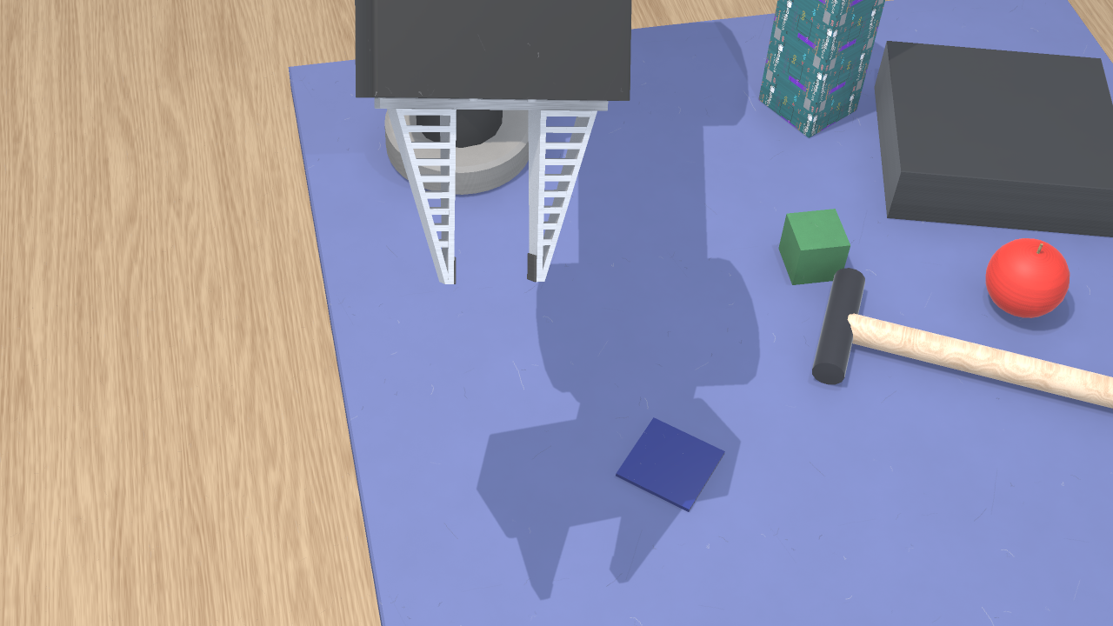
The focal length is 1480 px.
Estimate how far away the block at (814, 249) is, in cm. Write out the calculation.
True size ≈ 6.1 cm
Opposite edges: (810, 211), (818, 281)
Size in pixels = sqrt((818 - 810)^2 + (281 - 211)^2) = 70 px
Distance from the camera = focal length * true size / size in pixels = 1480 * 6.1 / 70 = 129.0 cm
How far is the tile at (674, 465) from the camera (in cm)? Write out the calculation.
True size ≈ 6.2 cm
Opposite edges: (635, 446), (706, 481)
Size in pixels = sqrt((706 - 635)^2 + (481 - 446)^2) = 79 px
Distance from the camera = focal length * true size / size in pixels = 1480 * 6.2 / 79 = 116.2 cm
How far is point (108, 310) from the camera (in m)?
2.162
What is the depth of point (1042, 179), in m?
1.304
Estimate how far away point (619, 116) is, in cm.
142.3
